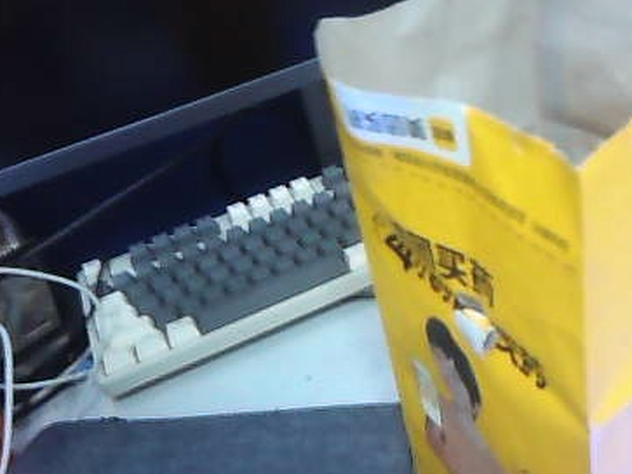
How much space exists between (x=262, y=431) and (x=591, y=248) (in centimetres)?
35.4

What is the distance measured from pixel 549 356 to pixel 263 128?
0.539 m

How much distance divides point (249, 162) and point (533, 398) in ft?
1.743

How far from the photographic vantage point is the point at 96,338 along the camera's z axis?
1.988 feet

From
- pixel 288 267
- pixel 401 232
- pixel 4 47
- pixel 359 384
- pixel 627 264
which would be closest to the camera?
pixel 627 264

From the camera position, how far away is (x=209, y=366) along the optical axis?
0.602m

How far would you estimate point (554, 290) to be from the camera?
19.3cm

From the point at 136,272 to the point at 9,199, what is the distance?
114 millimetres

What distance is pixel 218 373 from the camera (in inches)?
23.38

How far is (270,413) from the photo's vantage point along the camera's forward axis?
19.87 inches

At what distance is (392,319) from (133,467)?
251 millimetres

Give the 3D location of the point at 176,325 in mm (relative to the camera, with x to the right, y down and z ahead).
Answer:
(-103, 66, 596)

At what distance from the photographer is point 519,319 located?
216 millimetres

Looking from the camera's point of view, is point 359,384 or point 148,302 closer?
point 359,384

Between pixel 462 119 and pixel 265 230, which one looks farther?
pixel 265 230

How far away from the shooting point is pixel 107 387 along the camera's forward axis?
580 millimetres

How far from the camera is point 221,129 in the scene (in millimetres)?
708

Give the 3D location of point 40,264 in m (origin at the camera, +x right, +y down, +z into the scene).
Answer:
(-0.208, 0.021, 0.627)

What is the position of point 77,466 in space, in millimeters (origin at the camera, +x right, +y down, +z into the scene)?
(-151, 146, 516)

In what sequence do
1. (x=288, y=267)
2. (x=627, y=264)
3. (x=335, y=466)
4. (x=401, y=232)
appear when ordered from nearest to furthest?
1. (x=627, y=264)
2. (x=401, y=232)
3. (x=335, y=466)
4. (x=288, y=267)

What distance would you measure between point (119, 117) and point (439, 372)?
32.0 cm

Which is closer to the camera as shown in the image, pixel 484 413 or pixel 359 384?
pixel 484 413

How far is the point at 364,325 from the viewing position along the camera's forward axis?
0.593 meters
